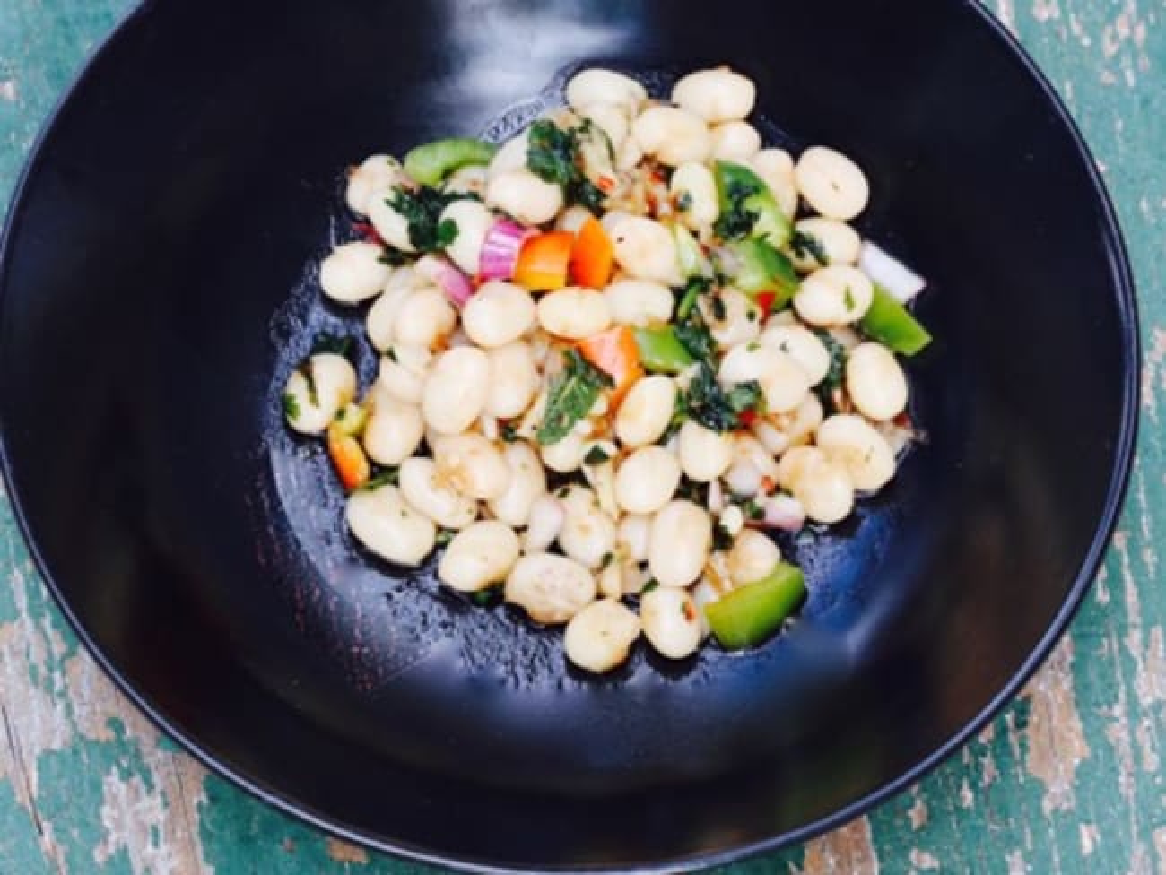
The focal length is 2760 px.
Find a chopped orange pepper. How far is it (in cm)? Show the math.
Pixel: (614, 357)
Edges: (601, 332), (630, 388)
Apparent size = sqrt((630 - 601)^2 + (388 - 332)^2) = 63 px
Real size ≈ 1.3 cm
Depth = focal length * real size / apparent size = 2760 * 1.3 / 63 = 57.0 cm
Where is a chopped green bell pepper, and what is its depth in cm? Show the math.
Pixel: (756, 608)
Edges: (716, 637), (802, 576)
Apparent size = sqrt((802 - 716)^2 + (637 - 576)^2) = 105 px
Real size ≈ 2.2 cm
Depth = focal length * real size / apparent size = 2760 * 2.2 / 105 = 57.8 cm
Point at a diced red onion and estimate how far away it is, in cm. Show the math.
Pixel: (890, 273)
Edges: (860, 250), (917, 293)
Apparent size = sqrt((917 - 860)^2 + (293 - 250)^2) = 71 px
Real size ≈ 1.6 cm
Depth = focal length * real size / apparent size = 2760 * 1.6 / 71 = 62.2 cm
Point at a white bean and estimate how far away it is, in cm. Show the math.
Pixel: (549, 587)
Edges: (506, 581), (594, 594)
Apparent size = sqrt((594 - 506)^2 + (594 - 581)^2) = 89 px
Real size ≈ 1.9 cm
Depth = focal length * real size / apparent size = 2760 * 1.9 / 89 = 58.9 cm
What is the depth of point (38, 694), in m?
0.593
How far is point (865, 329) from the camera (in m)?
0.597
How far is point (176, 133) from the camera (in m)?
0.586
